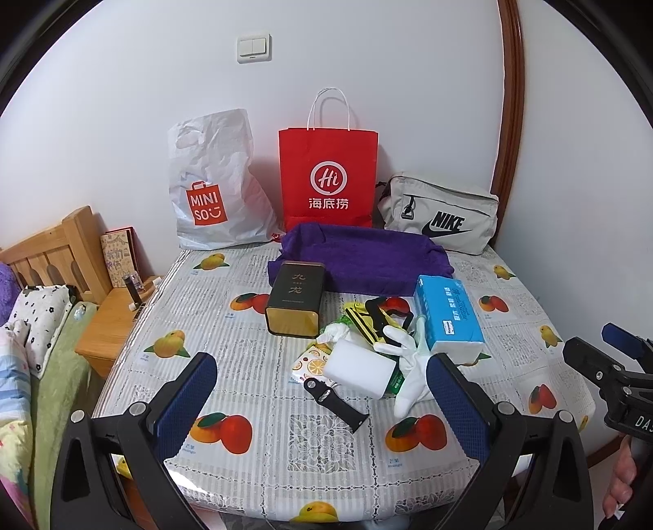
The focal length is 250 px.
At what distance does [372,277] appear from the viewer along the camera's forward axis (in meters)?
0.456

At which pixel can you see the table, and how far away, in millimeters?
[253,440], 252 millimeters

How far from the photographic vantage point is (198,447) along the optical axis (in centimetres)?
23.3

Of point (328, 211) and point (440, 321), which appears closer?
point (440, 321)

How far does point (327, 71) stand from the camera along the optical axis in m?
0.486

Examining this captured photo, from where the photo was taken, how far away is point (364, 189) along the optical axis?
0.570 metres

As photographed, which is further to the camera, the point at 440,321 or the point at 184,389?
the point at 440,321

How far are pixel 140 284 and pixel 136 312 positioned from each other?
0.382 ft

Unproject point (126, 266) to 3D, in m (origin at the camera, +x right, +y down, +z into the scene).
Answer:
(-0.702, -0.062, 0.696)

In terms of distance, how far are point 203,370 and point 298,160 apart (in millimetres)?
542

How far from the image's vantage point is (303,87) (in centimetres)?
51.1

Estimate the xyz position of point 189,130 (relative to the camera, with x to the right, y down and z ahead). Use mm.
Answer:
(-263, -303, 378)

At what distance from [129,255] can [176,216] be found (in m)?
0.370

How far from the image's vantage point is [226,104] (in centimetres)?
51.3

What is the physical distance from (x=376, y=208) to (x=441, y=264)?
0.950ft

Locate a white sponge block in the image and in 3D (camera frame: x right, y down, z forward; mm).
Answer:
[359, 367], at (45, 102, 289)

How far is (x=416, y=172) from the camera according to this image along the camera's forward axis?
1.933 feet

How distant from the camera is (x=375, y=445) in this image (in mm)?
252
